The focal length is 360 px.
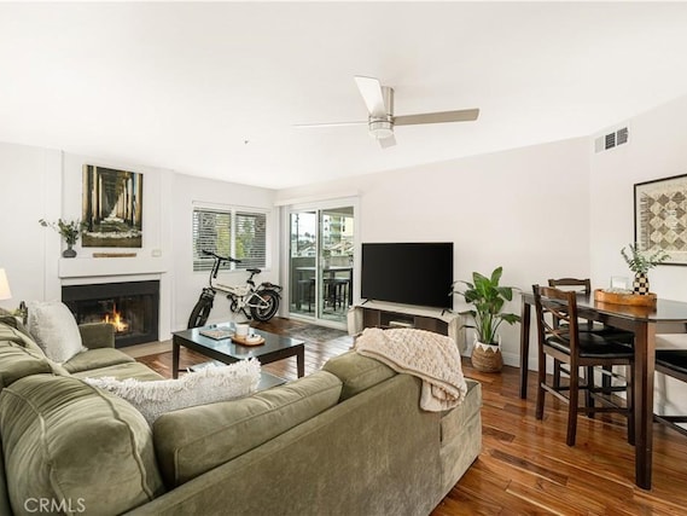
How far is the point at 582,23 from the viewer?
174 centimetres

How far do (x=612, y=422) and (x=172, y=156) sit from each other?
490 cm

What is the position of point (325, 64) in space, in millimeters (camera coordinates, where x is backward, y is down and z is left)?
(-2132, -1157, 108)

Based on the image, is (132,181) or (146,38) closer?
(146,38)

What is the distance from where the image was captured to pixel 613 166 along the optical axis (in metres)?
3.03

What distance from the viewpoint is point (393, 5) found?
5.35 feet

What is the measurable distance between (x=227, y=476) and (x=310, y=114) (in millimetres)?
2620

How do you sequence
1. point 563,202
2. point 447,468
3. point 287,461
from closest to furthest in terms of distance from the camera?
1. point 287,461
2. point 447,468
3. point 563,202

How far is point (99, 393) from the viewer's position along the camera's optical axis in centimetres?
94

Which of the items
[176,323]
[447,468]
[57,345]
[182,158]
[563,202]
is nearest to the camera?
[447,468]

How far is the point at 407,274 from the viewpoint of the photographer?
4440mm

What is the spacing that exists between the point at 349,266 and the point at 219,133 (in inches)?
109

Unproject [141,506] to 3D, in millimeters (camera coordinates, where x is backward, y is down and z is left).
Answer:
(-727, 504, 409)

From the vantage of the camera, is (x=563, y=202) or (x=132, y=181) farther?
(x=132, y=181)

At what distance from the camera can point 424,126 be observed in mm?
3183

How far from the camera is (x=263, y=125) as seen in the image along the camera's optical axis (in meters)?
3.15

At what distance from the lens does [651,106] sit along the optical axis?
2.64 meters

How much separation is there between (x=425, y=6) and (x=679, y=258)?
7.98 feet

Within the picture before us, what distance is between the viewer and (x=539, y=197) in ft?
11.8

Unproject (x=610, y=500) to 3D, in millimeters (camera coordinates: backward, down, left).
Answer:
(-1777, 1223, -1345)

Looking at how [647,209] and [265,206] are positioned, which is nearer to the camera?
[647,209]

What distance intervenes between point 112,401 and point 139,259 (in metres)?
4.23

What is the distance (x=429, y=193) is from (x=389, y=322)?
1694mm
